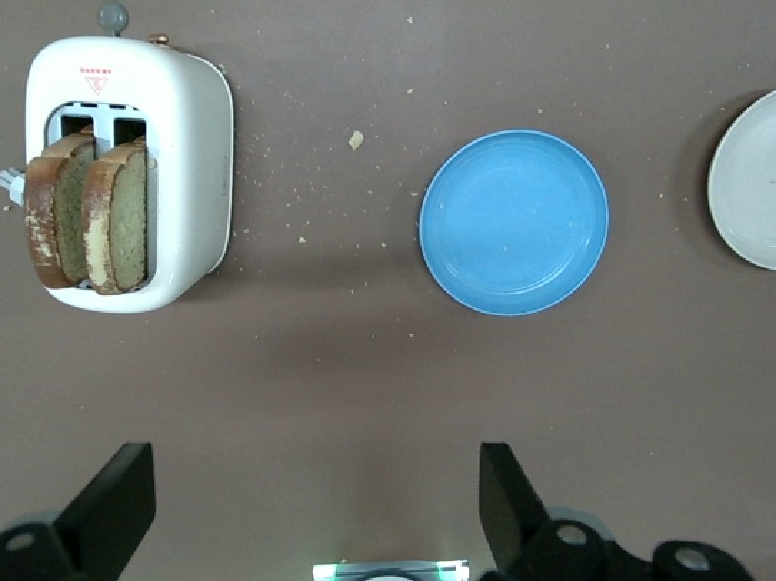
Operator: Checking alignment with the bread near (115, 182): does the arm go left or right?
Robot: left
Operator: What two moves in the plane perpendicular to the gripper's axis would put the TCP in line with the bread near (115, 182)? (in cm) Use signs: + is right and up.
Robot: [-15.3, 8.6]
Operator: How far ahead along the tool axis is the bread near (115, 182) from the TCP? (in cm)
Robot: 22.0
